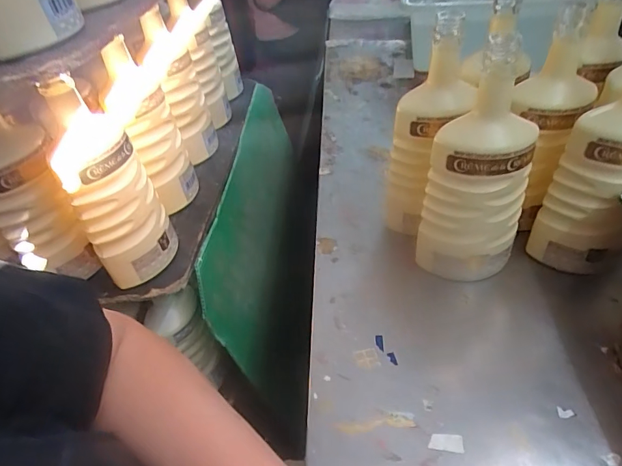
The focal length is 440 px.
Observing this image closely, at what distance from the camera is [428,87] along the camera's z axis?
1.560 ft

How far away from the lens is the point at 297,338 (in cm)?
75.7

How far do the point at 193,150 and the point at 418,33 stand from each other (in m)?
0.50

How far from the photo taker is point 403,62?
3.224 ft

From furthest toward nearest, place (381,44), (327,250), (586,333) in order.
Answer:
(381,44) > (327,250) > (586,333)

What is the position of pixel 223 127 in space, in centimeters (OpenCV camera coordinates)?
(-14.8, -18.0, 74.7)

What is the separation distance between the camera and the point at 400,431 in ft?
1.25

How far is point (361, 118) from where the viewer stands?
80.1cm

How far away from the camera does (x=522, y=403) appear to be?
39.0 cm

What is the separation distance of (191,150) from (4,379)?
1.629 feet

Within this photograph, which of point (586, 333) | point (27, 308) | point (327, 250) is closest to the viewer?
point (27, 308)

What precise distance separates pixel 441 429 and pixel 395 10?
974 mm

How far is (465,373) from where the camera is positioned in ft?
1.38

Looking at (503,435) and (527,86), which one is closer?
(503,435)

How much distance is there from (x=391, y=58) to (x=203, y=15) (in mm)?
489

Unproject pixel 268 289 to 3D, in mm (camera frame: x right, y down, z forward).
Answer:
(-74, 97, 760)

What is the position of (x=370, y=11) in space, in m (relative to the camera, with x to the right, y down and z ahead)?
(0.144, -0.537, 1.066)

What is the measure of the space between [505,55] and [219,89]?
466 mm

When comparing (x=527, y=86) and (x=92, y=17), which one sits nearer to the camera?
(x=92, y=17)

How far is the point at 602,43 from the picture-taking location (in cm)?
52.1

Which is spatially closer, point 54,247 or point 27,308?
point 27,308

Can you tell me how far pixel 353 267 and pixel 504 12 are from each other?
337 millimetres

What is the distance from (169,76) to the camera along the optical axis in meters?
0.58
